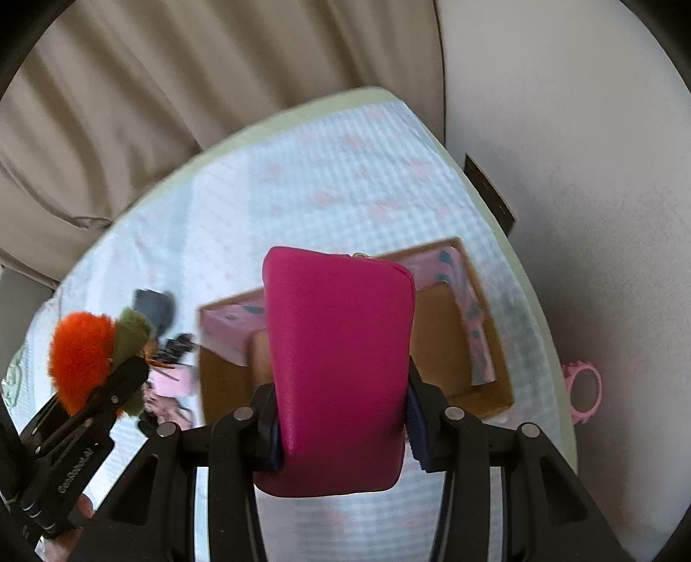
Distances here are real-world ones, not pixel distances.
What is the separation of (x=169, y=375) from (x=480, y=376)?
457mm

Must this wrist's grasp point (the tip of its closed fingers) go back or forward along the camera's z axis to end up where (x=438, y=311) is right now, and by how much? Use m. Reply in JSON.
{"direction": "forward", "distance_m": 0.182}

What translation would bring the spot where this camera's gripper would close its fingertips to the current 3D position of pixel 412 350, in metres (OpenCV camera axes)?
(0.078, 0.030, 0.177)

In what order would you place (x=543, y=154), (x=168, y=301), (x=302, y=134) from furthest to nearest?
(x=302, y=134) → (x=168, y=301) → (x=543, y=154)

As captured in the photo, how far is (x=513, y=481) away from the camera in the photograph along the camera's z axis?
5.3 cm

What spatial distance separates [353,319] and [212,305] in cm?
26.6

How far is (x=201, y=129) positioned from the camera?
23.82 inches

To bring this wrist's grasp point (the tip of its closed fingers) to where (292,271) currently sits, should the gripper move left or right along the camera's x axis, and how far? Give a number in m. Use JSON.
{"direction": "left", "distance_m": 0.019}

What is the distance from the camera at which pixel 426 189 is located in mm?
376

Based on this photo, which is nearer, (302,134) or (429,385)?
(429,385)

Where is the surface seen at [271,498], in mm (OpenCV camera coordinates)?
(-104, 281, 278)

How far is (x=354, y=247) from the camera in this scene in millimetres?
378

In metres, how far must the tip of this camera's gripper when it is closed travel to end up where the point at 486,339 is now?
0.148

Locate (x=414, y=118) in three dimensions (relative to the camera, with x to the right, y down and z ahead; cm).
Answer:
(14.1, -36.3, 44.5)

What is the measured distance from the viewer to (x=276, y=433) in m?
0.075

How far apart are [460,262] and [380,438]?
0.673ft

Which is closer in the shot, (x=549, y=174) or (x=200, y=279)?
(x=549, y=174)

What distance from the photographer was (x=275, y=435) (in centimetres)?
7.4

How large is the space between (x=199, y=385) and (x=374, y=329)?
26.5 centimetres

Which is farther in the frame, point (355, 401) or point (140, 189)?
point (140, 189)

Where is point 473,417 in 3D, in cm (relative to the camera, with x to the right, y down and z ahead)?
(4.1, 4.0, 7.2)

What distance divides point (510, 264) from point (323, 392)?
1.075 ft

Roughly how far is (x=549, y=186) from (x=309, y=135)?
19.37 inches

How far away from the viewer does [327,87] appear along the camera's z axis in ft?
1.969

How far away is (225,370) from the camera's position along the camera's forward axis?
30.6 cm

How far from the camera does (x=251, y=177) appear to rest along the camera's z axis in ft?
1.645

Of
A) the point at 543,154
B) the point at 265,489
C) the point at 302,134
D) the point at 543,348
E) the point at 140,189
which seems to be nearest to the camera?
the point at 265,489
